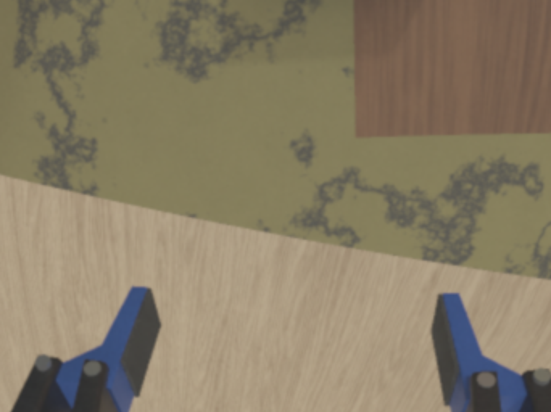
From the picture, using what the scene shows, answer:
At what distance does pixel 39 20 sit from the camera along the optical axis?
0.249 m

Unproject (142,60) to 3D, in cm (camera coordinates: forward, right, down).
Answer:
(25.8, -7.0, -7.4)

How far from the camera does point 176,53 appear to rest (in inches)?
10.02

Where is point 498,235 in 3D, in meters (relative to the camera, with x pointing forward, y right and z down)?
(0.296, 0.134, 0.019)

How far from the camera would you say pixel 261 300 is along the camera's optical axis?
113.3 centimetres

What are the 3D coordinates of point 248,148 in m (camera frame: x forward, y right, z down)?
(0.279, -0.014, -0.030)

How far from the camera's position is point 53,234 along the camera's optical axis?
1089mm

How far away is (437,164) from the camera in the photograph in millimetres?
275

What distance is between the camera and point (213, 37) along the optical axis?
0.249 meters

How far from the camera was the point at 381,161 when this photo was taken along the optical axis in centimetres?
27.7

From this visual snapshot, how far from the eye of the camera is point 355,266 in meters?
1.066

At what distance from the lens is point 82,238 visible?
1.087 metres
